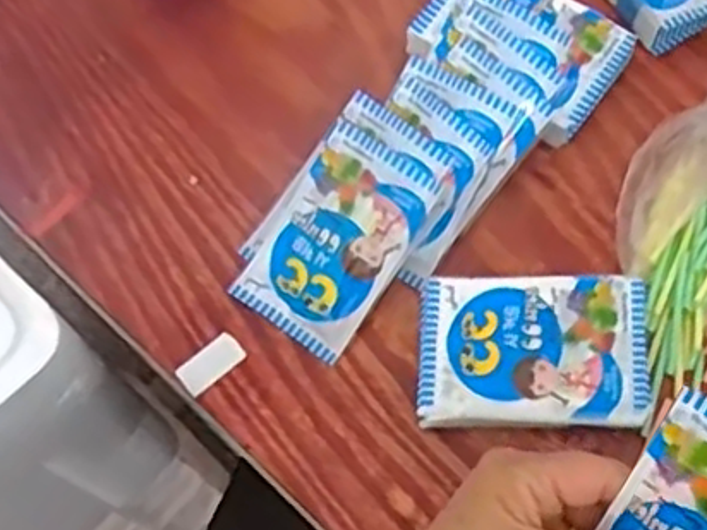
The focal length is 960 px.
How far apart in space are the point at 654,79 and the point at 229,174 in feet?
0.786

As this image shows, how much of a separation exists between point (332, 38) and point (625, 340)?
0.792 feet

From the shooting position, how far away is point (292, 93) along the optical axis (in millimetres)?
531

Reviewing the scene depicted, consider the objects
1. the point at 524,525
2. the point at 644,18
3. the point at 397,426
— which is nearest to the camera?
the point at 524,525

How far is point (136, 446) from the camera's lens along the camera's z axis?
61.0 centimetres

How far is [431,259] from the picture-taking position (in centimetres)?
48.7

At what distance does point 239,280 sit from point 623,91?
0.234 m

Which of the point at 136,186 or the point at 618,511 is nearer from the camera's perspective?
the point at 618,511

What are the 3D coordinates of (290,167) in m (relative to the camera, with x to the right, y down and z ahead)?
(-0.032, -0.051, 0.516)

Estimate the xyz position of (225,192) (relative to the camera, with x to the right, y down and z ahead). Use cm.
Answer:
(-6.6, -3.7, 52.1)

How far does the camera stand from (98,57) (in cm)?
56.3

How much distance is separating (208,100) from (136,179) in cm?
5.8

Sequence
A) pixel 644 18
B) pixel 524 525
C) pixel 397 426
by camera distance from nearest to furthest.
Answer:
pixel 524 525
pixel 397 426
pixel 644 18

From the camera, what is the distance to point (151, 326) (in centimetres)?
49.5

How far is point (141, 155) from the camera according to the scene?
53.6cm

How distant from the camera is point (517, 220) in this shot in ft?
1.629

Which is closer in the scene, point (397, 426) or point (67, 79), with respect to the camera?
point (397, 426)

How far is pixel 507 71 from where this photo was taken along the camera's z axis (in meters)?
0.488

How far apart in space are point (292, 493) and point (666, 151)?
0.241 m

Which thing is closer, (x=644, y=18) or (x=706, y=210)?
(x=706, y=210)

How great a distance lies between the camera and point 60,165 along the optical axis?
53.7cm

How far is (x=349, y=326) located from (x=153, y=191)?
13.5 centimetres

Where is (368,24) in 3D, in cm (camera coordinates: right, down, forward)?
(0.9, -13.6, 55.6)
